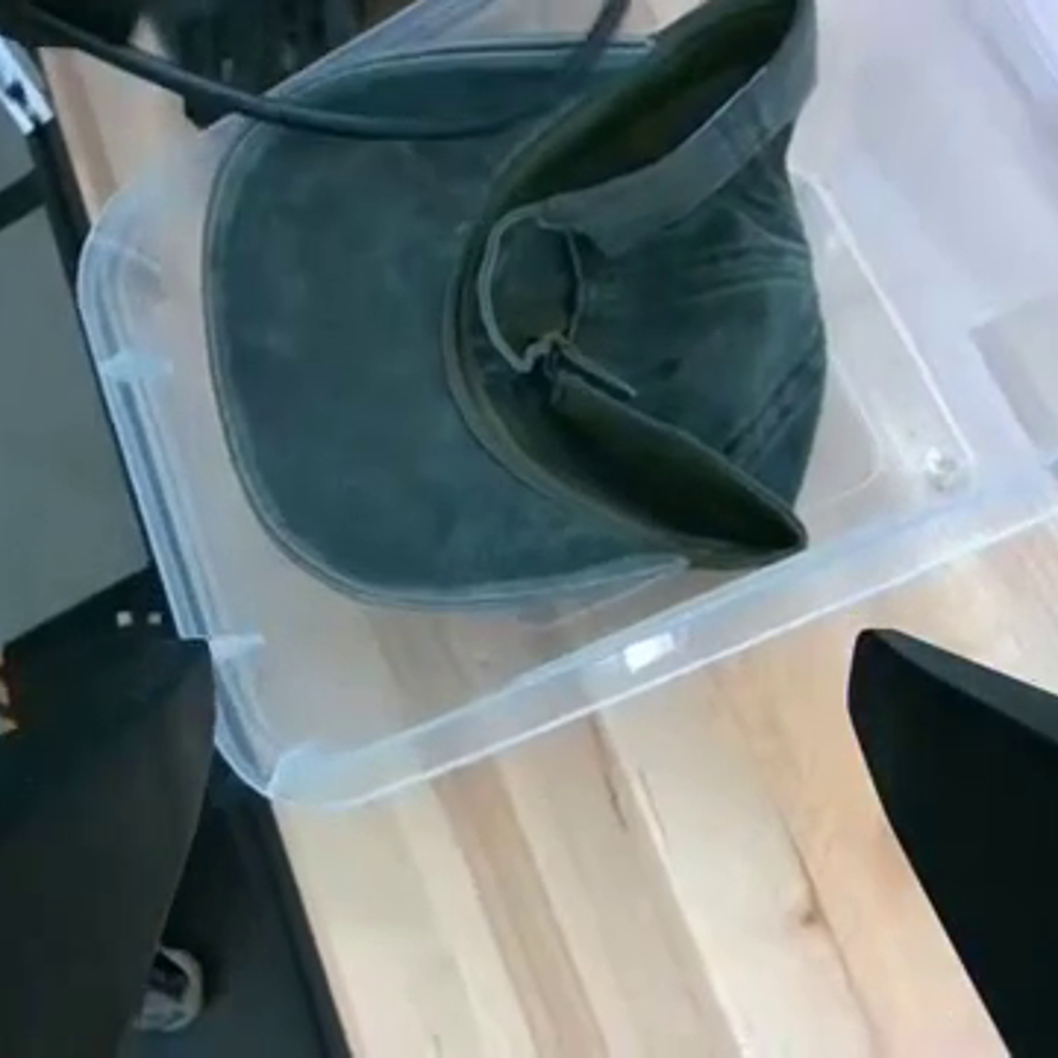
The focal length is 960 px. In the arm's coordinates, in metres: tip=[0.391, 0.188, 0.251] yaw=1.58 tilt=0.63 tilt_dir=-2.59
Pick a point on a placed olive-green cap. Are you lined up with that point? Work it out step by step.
Placed olive-green cap: at (498, 351)
Going straight down, the gripper lands at: (742, 695)
Gap right in the image ≈ -0.051 m
Gap up in the image ≈ 0.093 m
Image right, in the arm's axes = (cos(yaw), sin(yaw)) = (cos(1.58), sin(1.58)) = (-0.009, 1.000)
Image up, in the arm's axes = (-sin(yaw), cos(yaw)) = (-1.000, -0.009)
Move = gap right · image right + gap up · image up = -0.051 · (-0.009, 1.000) + 0.093 · (-1.000, -0.009) = (-0.093, -0.052) m
New position = tip + move = (0.391, 0.188) + (-0.093, -0.052) = (0.298, 0.136) m
Length of the move = √((-0.093)² + (-0.052)²) = 0.107 m
Lined up (within 0.02 m)? 0.107 ≥ 0.02, so no
